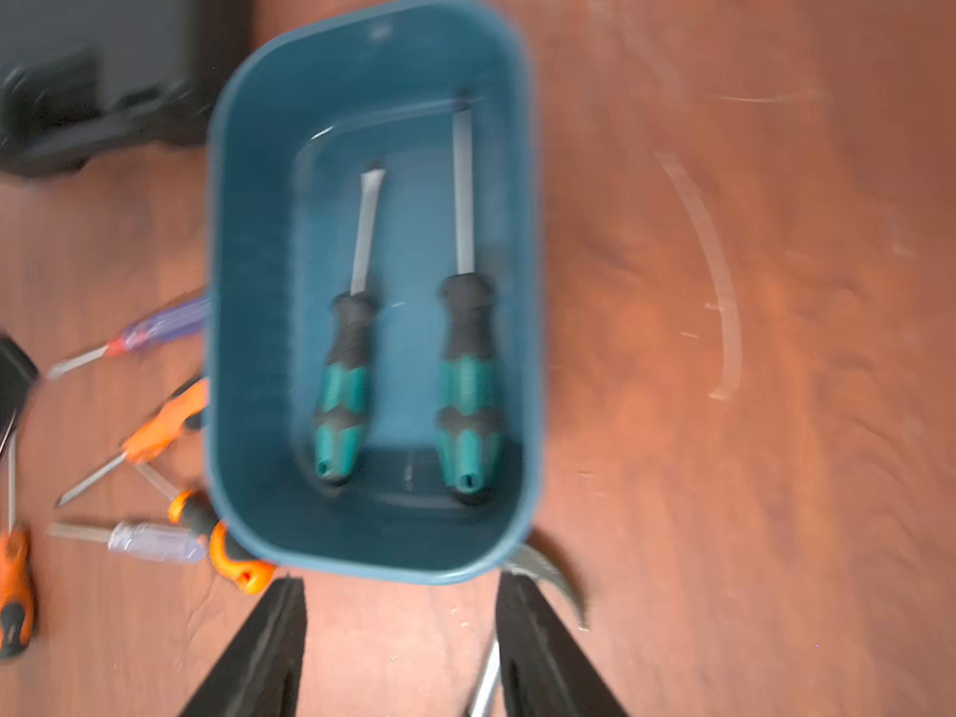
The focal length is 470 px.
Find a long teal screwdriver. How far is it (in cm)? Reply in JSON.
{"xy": [344, 396], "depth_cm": 25.5}
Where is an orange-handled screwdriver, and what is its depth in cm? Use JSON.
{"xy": [12, 600], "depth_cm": 34.7}
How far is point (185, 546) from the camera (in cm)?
30.9
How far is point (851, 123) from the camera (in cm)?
21.1
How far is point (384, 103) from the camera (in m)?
0.279
